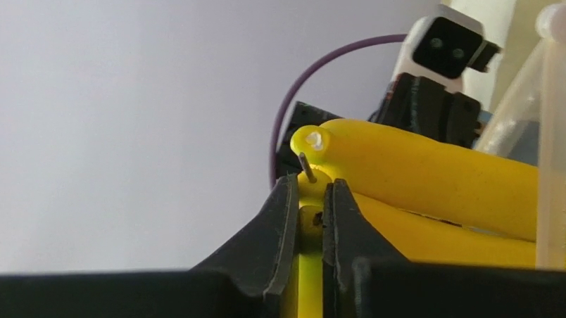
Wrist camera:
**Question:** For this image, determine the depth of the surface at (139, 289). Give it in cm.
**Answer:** 3.5cm

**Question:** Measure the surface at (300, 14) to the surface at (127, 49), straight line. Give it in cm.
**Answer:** 27.1cm

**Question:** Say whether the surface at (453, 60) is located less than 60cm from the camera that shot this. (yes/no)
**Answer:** yes

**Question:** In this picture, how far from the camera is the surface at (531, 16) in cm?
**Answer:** 42.3cm

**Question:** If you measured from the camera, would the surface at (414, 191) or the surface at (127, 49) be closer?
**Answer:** the surface at (414, 191)

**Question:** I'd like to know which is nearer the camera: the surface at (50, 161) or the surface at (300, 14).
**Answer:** the surface at (300, 14)

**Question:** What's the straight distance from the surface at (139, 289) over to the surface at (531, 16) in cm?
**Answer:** 48.8cm

